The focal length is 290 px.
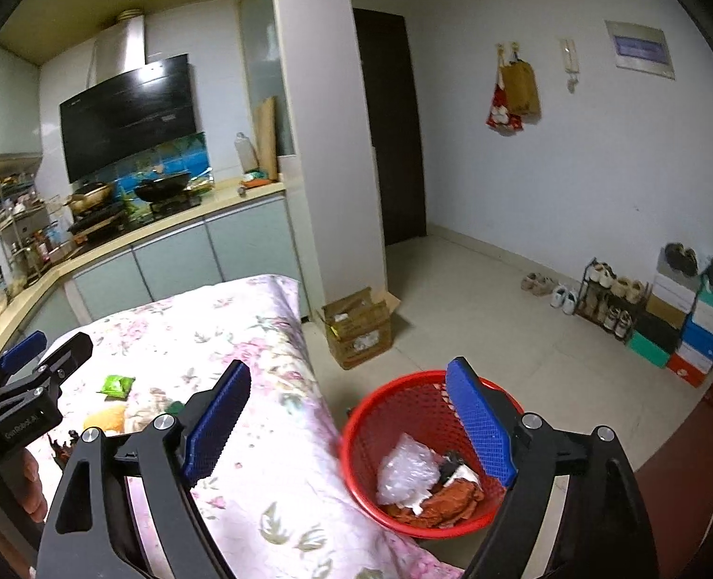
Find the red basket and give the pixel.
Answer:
(375,408)

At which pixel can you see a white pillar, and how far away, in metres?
(332, 167), 1.033 metres

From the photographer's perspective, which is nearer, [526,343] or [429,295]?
[526,343]

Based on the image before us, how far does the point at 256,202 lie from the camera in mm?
1196

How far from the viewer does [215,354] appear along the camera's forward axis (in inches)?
15.30

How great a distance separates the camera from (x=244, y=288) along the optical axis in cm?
56.4

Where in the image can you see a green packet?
(115, 384)

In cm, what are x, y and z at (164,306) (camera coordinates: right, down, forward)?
(-40.9, 3.7, 52.2)

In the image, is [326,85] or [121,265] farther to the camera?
[121,265]

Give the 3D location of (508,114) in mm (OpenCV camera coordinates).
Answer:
(936, -1070, 1357)

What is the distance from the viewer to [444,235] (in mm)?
2426

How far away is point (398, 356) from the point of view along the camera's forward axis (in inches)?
51.29

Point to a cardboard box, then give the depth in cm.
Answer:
[358, 327], 120.3 cm

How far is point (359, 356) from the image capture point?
49.84 inches

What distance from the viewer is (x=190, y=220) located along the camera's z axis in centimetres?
108.2

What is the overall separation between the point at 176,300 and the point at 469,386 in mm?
619

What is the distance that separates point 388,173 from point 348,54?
1.341m

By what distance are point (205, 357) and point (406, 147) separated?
7.371ft

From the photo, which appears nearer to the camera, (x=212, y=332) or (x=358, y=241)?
(x=212, y=332)

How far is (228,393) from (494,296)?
1.747m

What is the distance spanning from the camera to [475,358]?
47.81 inches
